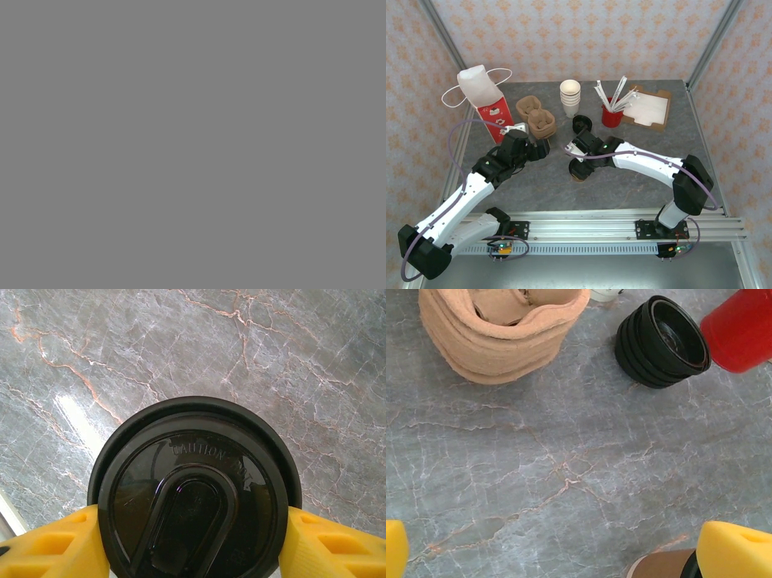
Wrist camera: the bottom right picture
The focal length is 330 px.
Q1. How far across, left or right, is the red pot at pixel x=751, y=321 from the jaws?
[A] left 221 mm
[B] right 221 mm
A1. [B]

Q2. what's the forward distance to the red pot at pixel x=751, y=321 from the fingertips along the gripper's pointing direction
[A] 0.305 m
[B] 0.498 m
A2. [A]

